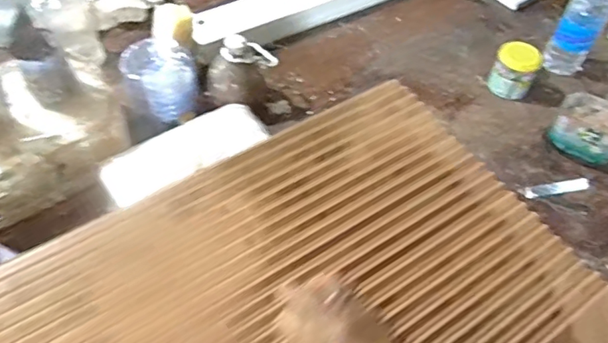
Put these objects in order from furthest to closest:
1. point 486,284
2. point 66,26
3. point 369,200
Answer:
point 66,26, point 369,200, point 486,284

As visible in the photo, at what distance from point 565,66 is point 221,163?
0.630 metres

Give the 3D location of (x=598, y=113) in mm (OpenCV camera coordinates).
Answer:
(439, -86, 753)

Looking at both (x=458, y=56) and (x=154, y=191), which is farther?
(x=458, y=56)

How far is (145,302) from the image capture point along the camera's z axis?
582mm

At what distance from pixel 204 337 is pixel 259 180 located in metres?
0.199

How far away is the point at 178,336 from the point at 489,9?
2.792 ft

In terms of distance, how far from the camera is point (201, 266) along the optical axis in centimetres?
60.6

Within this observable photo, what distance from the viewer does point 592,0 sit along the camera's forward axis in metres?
0.777

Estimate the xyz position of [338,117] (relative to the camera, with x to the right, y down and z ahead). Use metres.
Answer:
(0.047, -0.075, 0.705)

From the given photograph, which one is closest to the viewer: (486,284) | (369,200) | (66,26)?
(486,284)

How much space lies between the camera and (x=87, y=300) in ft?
1.882

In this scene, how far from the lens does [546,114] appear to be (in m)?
0.820

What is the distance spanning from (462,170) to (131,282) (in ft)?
1.434

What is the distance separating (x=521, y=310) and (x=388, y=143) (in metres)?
0.266

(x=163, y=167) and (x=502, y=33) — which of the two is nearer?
(x=163, y=167)

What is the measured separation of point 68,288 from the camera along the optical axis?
57.5cm

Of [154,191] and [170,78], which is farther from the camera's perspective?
[170,78]

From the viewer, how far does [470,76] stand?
878 mm

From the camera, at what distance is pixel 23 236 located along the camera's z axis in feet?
2.186

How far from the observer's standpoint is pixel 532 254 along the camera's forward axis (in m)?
0.598

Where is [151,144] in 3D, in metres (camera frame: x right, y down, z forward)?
(-0.210, -0.037, 0.706)

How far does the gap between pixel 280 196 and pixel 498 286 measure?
0.278m
